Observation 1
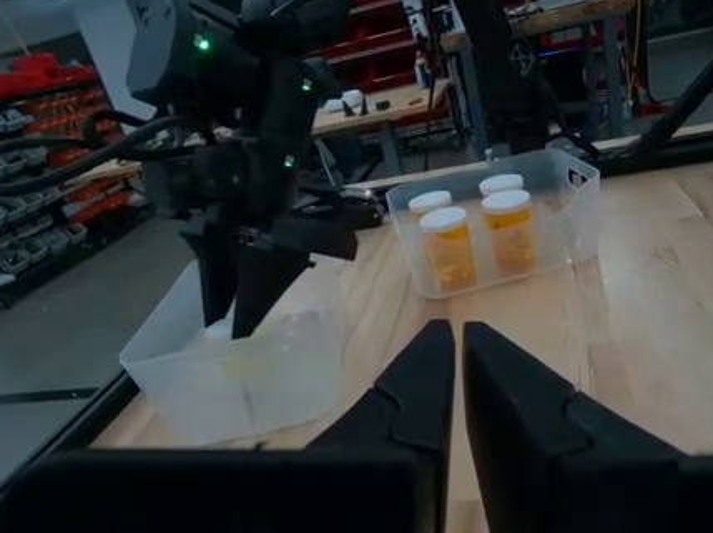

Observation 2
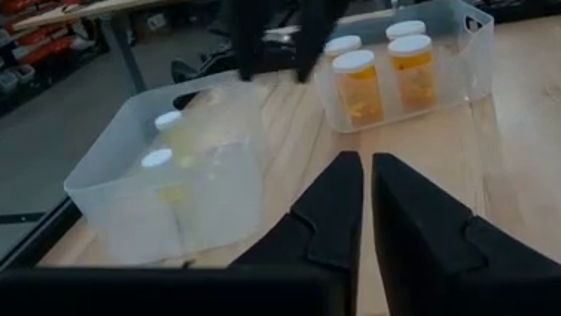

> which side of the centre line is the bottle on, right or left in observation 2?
right
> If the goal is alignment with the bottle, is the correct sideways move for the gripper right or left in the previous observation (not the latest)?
right
